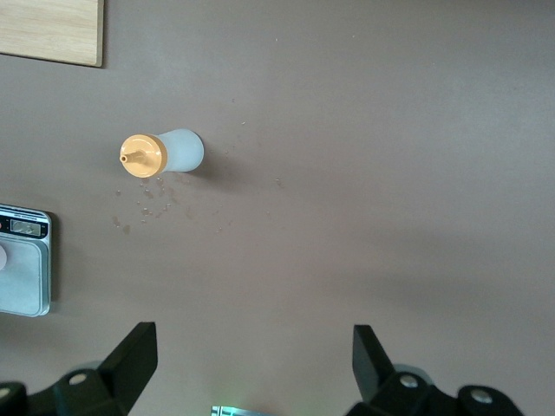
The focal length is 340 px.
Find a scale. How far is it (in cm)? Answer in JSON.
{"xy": [26, 229], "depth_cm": 59.2}
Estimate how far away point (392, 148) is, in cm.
54.3
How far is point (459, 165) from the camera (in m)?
0.542
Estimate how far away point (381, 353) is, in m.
0.121
